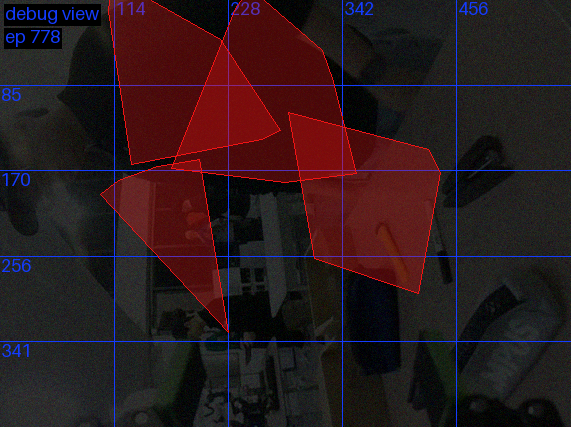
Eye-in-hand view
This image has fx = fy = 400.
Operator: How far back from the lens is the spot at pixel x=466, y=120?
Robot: Approximately 49.6 centimetres.
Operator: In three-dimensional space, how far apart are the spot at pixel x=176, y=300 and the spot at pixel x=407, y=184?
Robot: Approximately 530.4 centimetres.
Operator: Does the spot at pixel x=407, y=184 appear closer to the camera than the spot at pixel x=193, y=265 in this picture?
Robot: Yes.
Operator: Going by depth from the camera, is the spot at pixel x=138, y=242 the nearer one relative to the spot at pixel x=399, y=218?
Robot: No.
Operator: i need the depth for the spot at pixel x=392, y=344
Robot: Approximately 71.1 centimetres.
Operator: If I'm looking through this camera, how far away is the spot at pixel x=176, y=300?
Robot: Approximately 549.3 centimetres.
